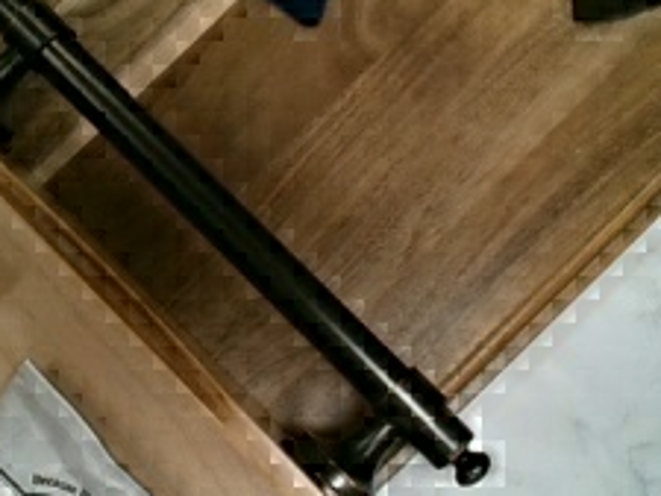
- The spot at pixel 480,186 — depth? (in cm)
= 44.9
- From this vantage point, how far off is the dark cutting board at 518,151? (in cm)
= 45.1
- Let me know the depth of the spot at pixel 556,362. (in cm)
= 45.1
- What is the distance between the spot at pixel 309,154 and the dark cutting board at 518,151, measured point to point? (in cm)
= 10.2
